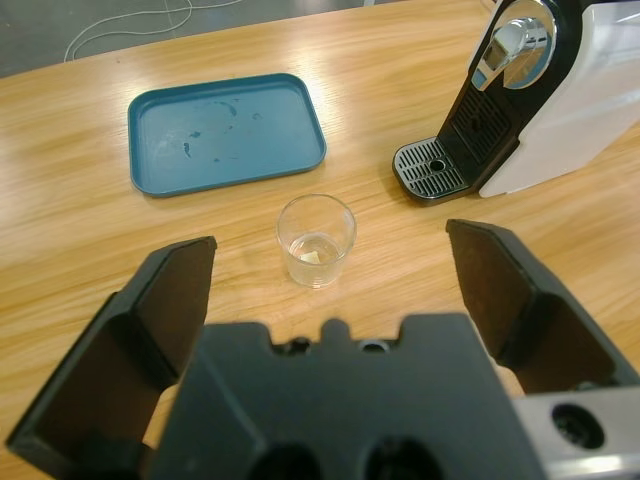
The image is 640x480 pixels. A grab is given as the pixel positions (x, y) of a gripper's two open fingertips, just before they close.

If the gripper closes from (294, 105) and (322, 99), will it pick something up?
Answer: Yes

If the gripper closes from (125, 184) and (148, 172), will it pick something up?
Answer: Yes

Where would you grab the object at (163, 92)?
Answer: [[224, 76], [225, 100]]

